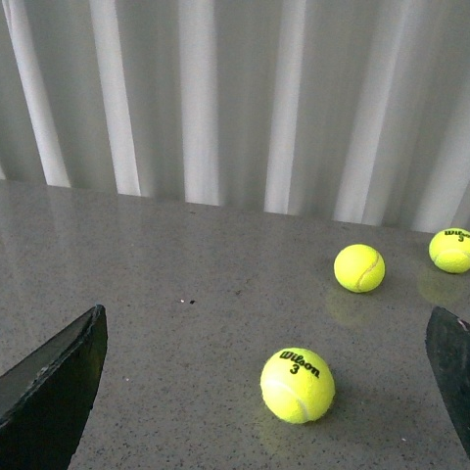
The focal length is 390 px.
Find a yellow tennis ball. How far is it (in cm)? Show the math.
Position in the image: (297, 384)
Opposite edges: (260, 385), (335, 385)
Size in pixels = 335 - 260 = 75 px
True size ≈ 6.8 cm
Depth = focal length · true size / size in pixels = 390 · 6.8 / 75 = 35.4 cm
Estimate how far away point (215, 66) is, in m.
0.62
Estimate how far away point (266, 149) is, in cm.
68.5
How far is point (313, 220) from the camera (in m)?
0.72
